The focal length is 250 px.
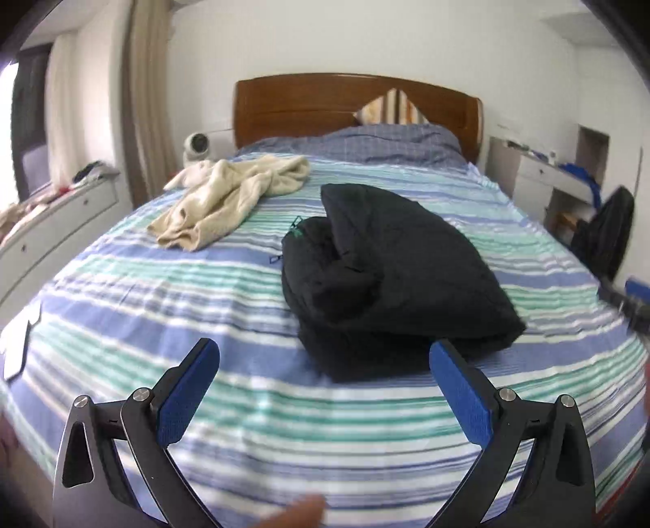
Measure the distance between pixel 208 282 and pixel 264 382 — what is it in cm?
21.3

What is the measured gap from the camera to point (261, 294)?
0.383m

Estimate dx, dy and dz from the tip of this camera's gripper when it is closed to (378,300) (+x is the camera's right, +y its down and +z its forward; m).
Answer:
(0.054, -0.005, 0.109)

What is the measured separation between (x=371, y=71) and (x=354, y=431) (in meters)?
1.976

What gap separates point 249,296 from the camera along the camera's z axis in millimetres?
378

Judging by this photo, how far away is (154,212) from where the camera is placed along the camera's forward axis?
0.668 meters

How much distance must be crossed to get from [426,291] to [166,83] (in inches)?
98.08

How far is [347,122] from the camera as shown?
4.881 ft

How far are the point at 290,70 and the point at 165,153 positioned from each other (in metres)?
1.242

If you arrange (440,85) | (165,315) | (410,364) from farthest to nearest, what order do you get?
(440,85) → (165,315) → (410,364)

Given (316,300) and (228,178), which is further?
(228,178)

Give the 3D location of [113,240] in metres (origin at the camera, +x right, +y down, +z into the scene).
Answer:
(-0.576, -0.081, 0.513)

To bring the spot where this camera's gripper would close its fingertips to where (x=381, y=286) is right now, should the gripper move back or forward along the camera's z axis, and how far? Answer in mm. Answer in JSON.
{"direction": "forward", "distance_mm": 113}

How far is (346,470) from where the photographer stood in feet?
0.581

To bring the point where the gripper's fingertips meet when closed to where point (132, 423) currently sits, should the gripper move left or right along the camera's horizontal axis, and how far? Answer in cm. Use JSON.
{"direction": "left", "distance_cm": 5.7}

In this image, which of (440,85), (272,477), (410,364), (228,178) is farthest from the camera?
(440,85)

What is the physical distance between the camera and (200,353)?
0.092 metres

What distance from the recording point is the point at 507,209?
77.8 cm

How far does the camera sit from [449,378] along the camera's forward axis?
86 mm

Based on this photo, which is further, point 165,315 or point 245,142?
point 245,142

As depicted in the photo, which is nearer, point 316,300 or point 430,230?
point 316,300

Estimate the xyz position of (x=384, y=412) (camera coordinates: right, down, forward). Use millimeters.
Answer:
(66, 152, 232)

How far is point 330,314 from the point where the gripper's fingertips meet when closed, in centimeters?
11.9

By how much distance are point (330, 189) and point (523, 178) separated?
1718 mm

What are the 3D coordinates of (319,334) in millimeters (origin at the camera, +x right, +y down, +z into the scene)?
(-5, 72, 271)

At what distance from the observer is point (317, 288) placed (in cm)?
24.3

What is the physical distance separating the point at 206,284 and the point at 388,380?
1.033 ft
